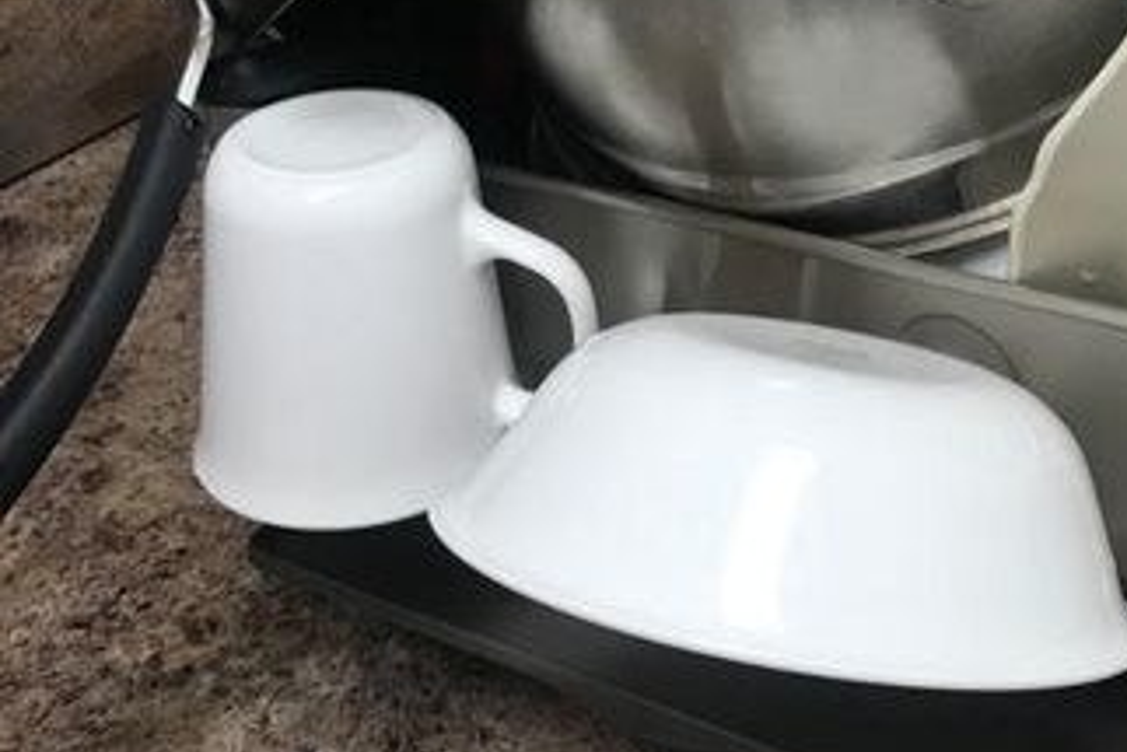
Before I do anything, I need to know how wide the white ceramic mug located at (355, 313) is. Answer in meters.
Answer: approximately 0.092 meters
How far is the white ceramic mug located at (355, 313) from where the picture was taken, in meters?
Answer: approximately 0.783 meters
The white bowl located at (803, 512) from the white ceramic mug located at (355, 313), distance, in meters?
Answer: approximately 0.144 meters
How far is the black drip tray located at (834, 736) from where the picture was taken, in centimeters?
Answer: approximately 76.4 centimeters
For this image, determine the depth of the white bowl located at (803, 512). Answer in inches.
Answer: approximately 27.3 inches
